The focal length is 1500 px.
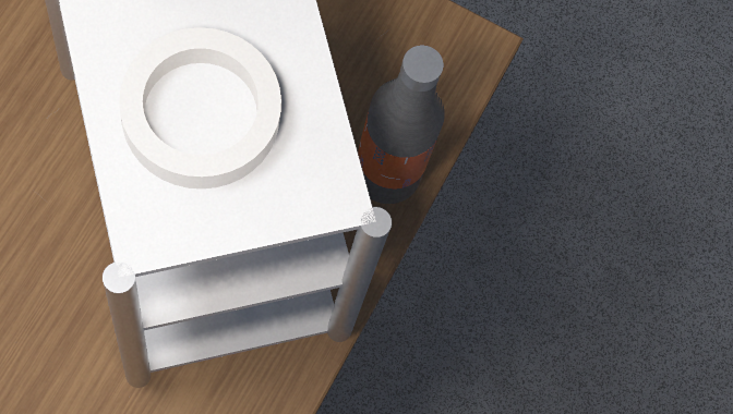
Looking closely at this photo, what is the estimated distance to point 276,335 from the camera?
126.1 centimetres

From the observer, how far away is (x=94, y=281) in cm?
126.8

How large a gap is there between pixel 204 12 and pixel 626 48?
58.46 inches

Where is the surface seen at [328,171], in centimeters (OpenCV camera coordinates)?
(-2.5, -2.4, 100.7)

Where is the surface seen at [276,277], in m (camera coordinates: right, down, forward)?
(-0.068, 0.053, 1.129)

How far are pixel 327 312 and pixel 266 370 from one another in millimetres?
72

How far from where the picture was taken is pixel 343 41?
1363 millimetres

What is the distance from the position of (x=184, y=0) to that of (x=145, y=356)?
11.47 inches

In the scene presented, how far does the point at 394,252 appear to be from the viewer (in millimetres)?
1303

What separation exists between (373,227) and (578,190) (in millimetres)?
1373

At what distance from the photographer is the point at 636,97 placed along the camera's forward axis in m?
2.39

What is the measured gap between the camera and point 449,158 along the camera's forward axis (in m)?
1.34

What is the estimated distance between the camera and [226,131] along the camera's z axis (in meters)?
1.01

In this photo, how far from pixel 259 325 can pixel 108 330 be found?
12.6 cm

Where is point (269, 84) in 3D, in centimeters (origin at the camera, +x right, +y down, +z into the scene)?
(-6.4, -8.1, 99.7)

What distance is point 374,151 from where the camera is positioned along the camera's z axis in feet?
4.01

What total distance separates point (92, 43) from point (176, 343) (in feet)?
1.06

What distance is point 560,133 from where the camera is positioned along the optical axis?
2359 millimetres
